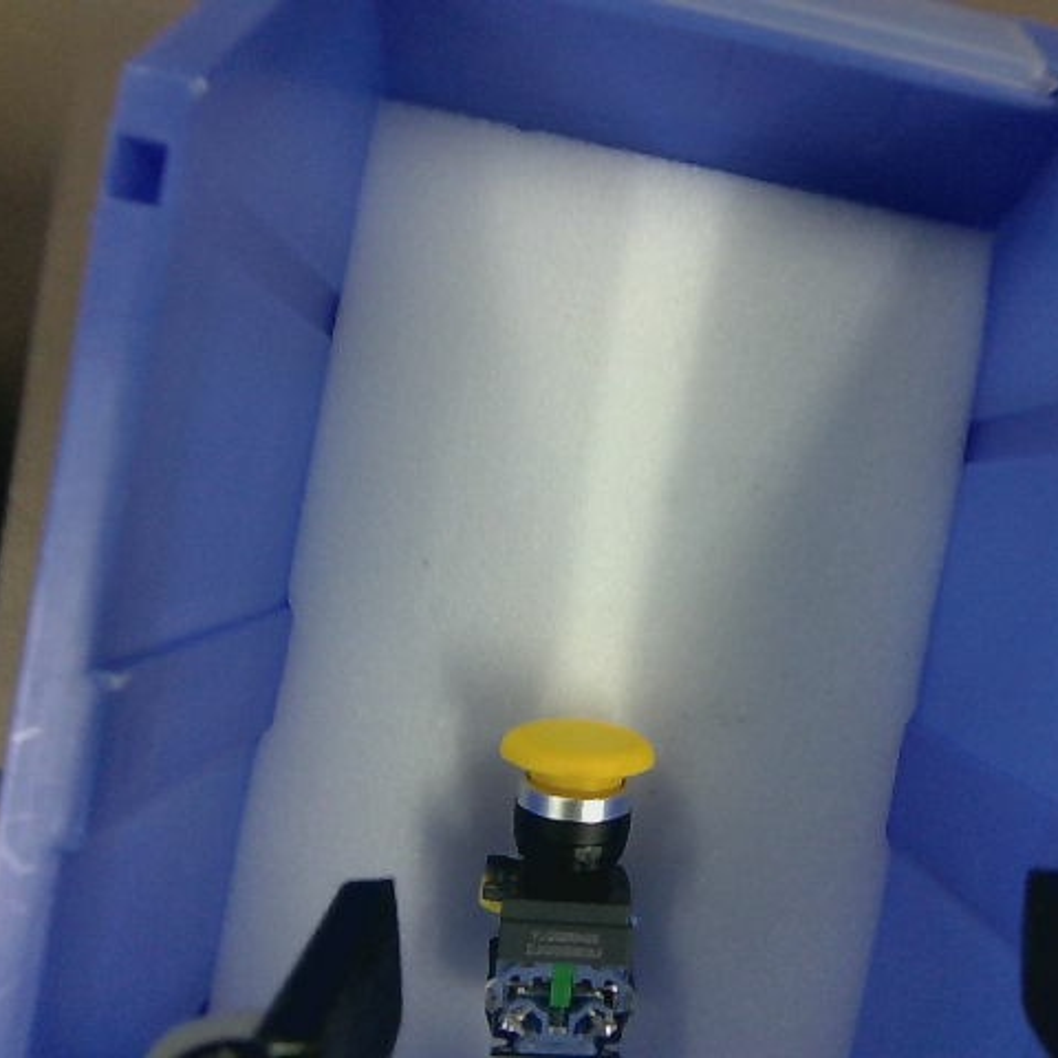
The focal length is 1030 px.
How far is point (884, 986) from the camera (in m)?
0.31
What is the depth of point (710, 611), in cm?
31.5
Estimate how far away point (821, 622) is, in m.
0.32
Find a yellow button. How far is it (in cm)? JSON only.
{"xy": [574, 759], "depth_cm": 27.5}
